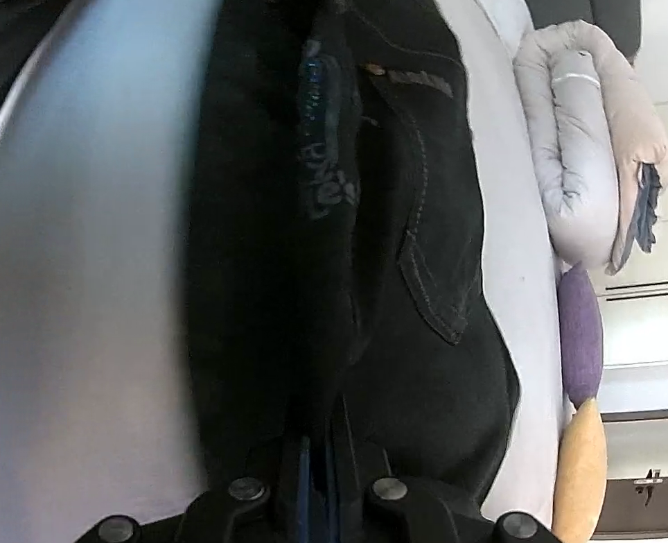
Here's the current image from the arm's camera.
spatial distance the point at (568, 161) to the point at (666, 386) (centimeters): 236.2
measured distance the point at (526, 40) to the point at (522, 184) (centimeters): 65.9
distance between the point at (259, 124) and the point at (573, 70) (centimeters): 118.3
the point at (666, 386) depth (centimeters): 218.7
